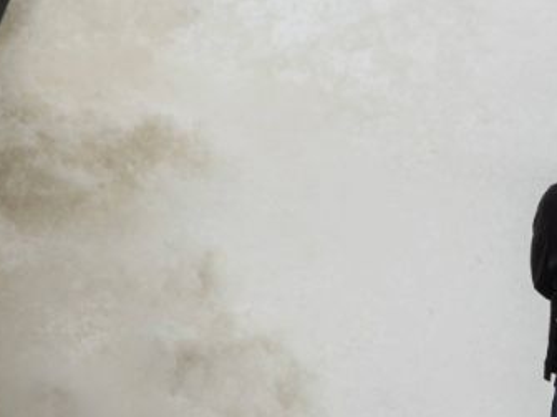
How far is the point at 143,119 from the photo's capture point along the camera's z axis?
22817 millimetres

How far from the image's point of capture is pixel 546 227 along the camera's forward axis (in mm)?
9878

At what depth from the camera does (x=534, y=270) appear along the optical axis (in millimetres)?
9964

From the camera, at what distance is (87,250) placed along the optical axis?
74.3ft

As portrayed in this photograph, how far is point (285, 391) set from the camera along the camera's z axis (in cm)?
2551

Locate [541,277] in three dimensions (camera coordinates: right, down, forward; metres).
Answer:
(0.62, 0.16, 9.93)

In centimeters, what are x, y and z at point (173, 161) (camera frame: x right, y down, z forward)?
(-58, -26, 2304)

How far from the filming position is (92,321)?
23.2 m

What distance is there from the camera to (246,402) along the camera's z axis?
25035 millimetres

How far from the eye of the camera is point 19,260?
22.2 m

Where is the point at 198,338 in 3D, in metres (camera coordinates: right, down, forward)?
(-0.46, 0.75, 24.23)

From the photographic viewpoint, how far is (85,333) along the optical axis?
2317cm

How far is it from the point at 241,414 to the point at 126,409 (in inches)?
46.4
